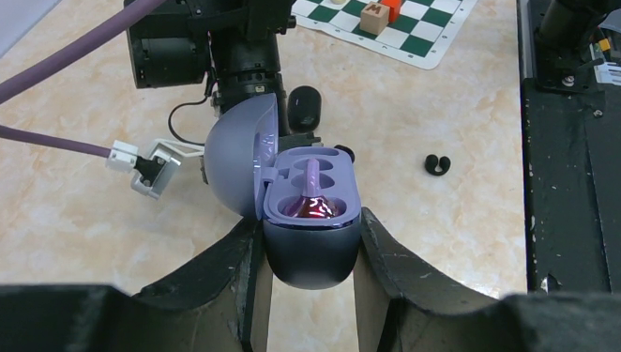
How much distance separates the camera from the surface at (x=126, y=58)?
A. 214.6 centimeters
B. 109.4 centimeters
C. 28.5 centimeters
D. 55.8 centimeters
D
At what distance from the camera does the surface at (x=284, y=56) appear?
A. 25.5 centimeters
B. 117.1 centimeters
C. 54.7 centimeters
C
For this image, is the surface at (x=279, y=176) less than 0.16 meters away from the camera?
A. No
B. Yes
B
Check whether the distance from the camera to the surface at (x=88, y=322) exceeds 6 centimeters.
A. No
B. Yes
A
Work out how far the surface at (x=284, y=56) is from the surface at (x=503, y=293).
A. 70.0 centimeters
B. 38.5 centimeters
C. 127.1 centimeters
B
